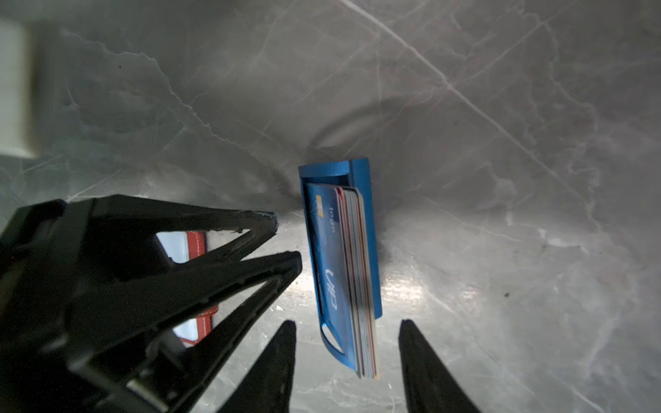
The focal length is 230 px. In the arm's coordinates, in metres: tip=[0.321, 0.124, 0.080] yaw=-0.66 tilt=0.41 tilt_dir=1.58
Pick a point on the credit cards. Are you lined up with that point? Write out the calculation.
Credit cards: at (354, 267)
Going straight down, the gripper lands at: (351, 308)
Error right in the image: about 0.001 m
Error up in the image: about 0.020 m
Image right, in the arm's axes = (cos(yaw), sin(yaw)) = (cos(-0.66), sin(-0.66)) = (0.790, -0.613)
Image up, in the arm's axes = (-sin(yaw), cos(yaw)) = (0.613, 0.790)
Move = error right * image right + error up * image up = 0.001 * (0.790, -0.613) + 0.020 * (0.613, 0.790) = (0.013, 0.015) m
Target = tip + move = (0.321, 0.124) + (0.013, 0.015) = (0.334, 0.139) m
Distance to move = sqrt(0.013^2 + 0.015^2) = 0.01985 m
Lined up (within 0.02 m)? 0.01985 < 0.02, so yes
